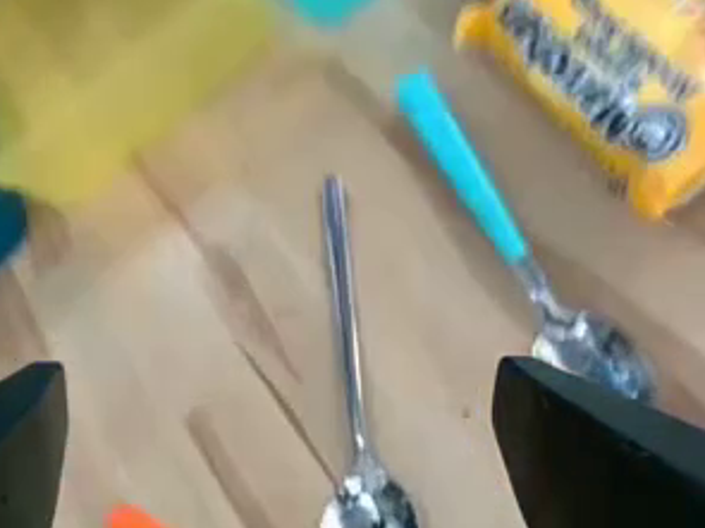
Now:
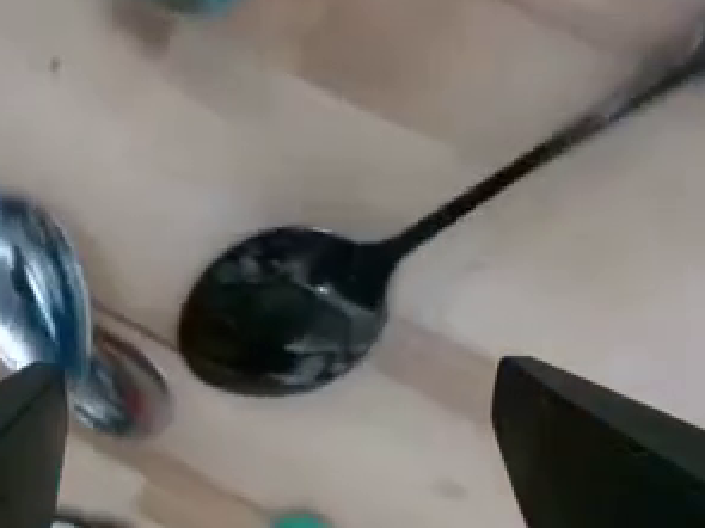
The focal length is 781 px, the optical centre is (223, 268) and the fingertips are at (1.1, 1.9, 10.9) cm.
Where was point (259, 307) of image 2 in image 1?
out of view
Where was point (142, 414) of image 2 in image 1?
out of view
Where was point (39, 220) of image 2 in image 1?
[407, 504]
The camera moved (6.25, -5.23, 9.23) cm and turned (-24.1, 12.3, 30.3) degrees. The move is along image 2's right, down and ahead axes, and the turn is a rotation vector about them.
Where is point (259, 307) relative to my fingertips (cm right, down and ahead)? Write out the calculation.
Match in image 1: out of view, so can't triangulate
Depth: about 21.2 cm
Right of the camera = (x - centre x) * depth / focal length = (259 - 223) * 21.2 / 781 = 1.0 cm
Down from the camera = (y - centre y) * depth / focal length = (307 - 268) * 21.2 / 781 = 1.1 cm
From the fingertips = (right, down, depth) - fingertips = (1.0, 1.1, 21.2) - (1.1, 1.9, 10.9) = (-0.1, -0.8, 10.3) cm
Between the fingers? no
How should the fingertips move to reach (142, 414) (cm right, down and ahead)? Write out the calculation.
Match in image 1: out of view, so can't triangulate
Depth: about 22.2 cm
Right of the camera = (x - centre x) * depth / focal length = (142 - 223) * 22.2 / 781 = -2.3 cm
Down from the camera = (y - centre y) * depth / focal length = (414 - 268) * 22.2 / 781 = 4.2 cm
From the fingertips = (right, down, depth) - fingertips = (-2.3, 4.2, 22.2) - (1.1, 1.9, 10.9) = (-3.4, 2.3, 11.3) cm
Between the fingers? no
